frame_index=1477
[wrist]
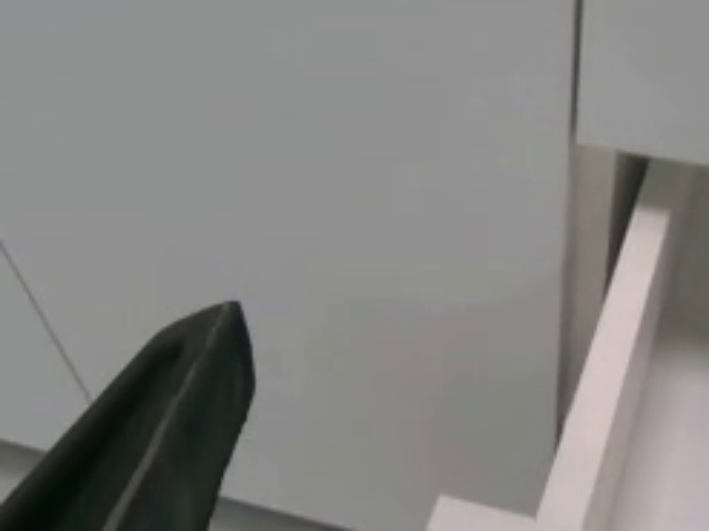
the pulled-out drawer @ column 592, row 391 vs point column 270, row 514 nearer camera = The pulled-out drawer @ column 592, row 391.
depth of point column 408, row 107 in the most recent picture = 45.4 centimeters.
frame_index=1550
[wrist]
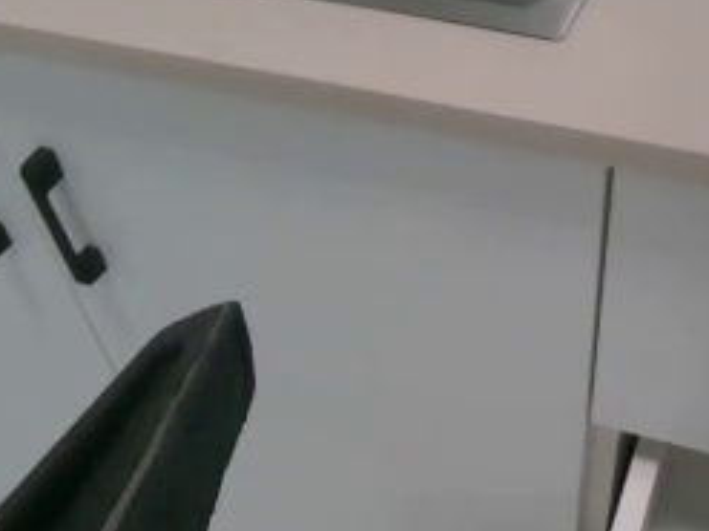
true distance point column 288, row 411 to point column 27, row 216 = 21.7 centimeters.
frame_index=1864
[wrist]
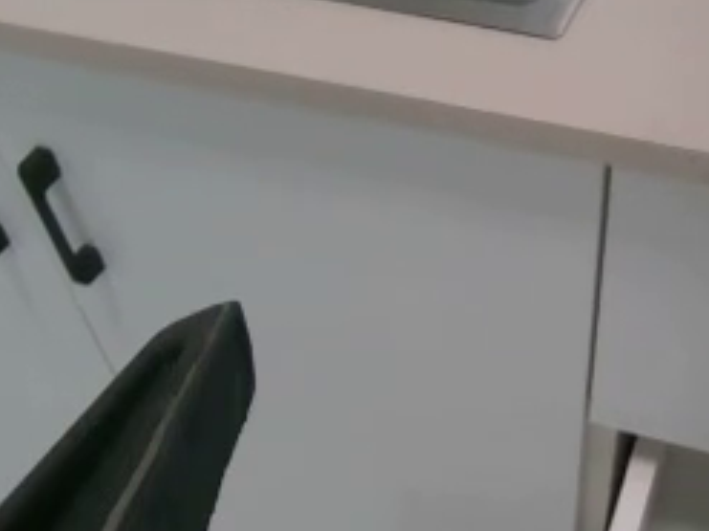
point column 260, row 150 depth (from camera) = 52.5 centimeters.
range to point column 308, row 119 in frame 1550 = 49.0 centimeters.
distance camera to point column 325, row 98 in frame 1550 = 46.3 centimeters.
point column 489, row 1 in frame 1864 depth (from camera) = 49.8 centimeters.
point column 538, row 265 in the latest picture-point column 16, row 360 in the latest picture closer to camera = Point column 538, row 265 in the latest picture.
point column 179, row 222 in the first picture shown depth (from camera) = 57.7 centimeters.
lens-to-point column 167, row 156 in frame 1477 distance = 54.3 centimeters.
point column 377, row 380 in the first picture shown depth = 61.6 centimeters.
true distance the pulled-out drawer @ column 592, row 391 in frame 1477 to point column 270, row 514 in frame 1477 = 60.8 centimeters.
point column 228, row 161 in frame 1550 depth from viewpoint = 54.2 centimeters.
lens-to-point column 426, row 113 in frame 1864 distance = 44.4 centimeters.
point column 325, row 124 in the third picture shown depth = 48.9 centimeters.
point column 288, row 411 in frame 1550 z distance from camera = 71.4 centimeters.
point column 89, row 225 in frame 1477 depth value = 61.2 centimeters.
